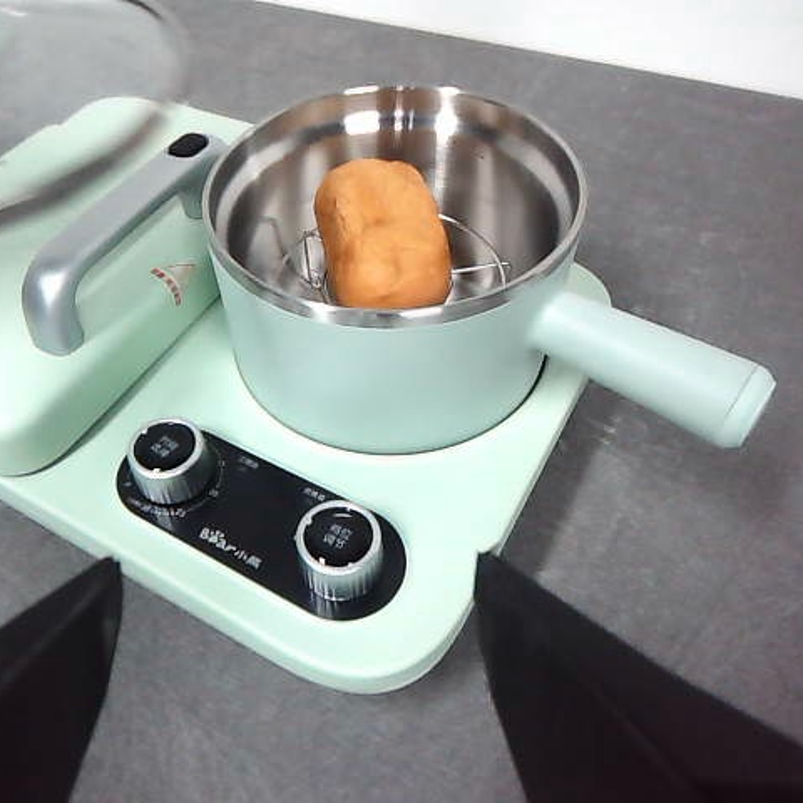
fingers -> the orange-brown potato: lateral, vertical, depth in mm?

right by 34 mm / up by 25 mm / forward by 206 mm

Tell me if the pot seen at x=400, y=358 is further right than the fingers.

yes

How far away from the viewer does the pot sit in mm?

285 mm

